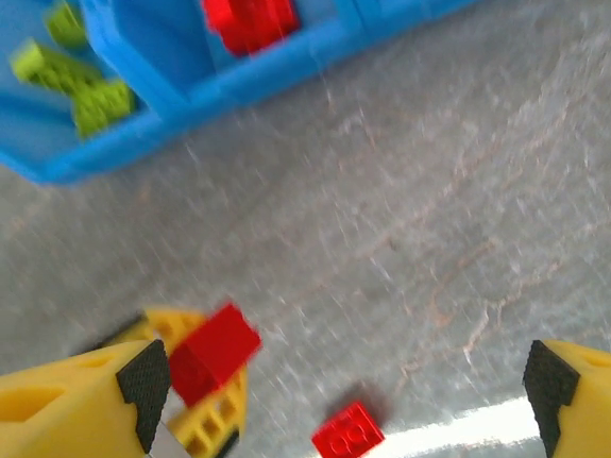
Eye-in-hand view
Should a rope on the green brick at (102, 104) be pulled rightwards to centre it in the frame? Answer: yes
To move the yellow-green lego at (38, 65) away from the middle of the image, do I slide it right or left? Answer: left
